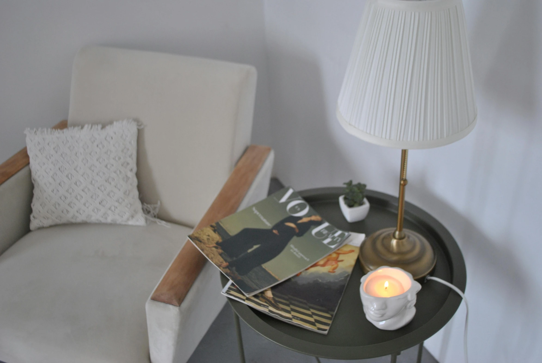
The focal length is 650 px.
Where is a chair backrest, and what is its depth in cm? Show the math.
Position in the image: (170, 120)
Edge pixels: (84, 48), (230, 170)
Span in pixels = √((230 - 84)² + (170 - 48)²) = 190 px
True span ≈ 51.2 cm
Distance = focal length × true span / span in pixels = 650 × 51.2 / 190 = 175.2 cm
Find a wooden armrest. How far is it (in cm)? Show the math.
Position in the image: (213, 214)
Edge pixels: (163, 302), (261, 146)
Span in pixels = √((261 - 163)² + (302 - 146)²) = 184 px
True span ≈ 44.0 cm
Distance = focal length × true span / span in pixels = 650 × 44.0 / 184 = 155.4 cm
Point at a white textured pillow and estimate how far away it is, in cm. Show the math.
Position in the image: (85, 175)
Edge pixels: (32, 176), (135, 174)
Span in pixels = √((135 - 32)² + (176 - 174)²) = 103 px
True span ≈ 27.6 cm
Distance = focal length × true span / span in pixels = 650 × 27.6 / 103 = 174.2 cm
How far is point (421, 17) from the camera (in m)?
1.12
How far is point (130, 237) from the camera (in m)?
1.75
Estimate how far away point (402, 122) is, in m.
1.16
